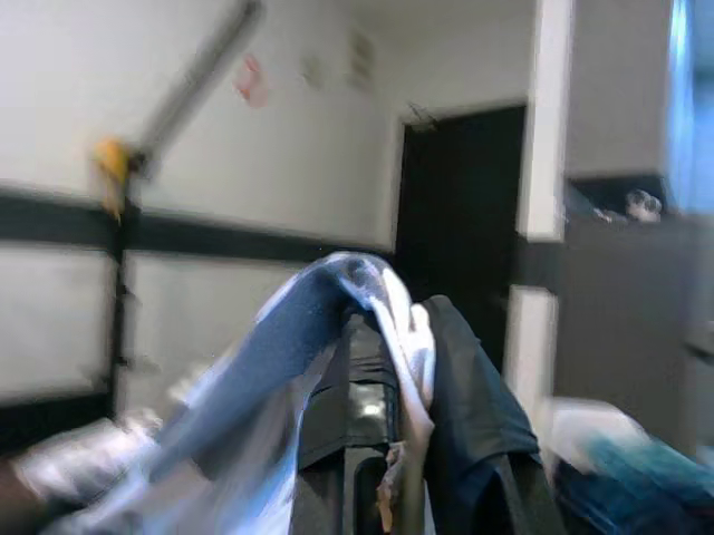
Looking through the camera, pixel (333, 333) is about 4.5 inches away.
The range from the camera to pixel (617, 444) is 40.4 inches.
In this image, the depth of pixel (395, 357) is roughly 3.0 inches.
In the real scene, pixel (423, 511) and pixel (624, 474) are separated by 44.5 inches, point to point.
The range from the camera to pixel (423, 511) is 2.7 inches.
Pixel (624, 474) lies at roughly 37.8 inches from the camera.
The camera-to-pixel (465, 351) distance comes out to 3.0 inches.
